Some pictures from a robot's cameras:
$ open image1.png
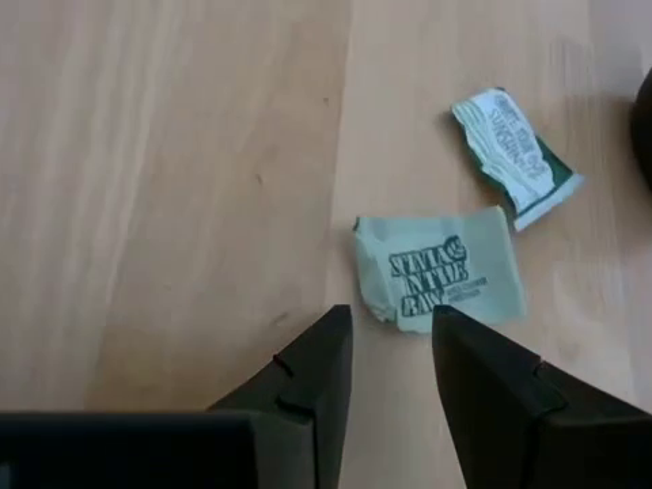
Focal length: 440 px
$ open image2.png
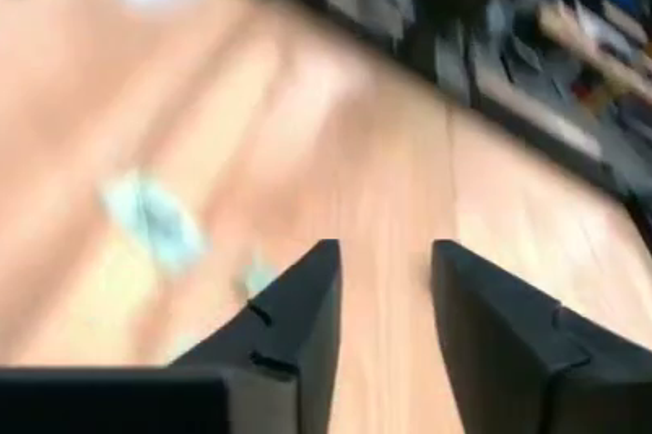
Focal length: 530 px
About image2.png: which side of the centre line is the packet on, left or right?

Left

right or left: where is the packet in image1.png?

Right

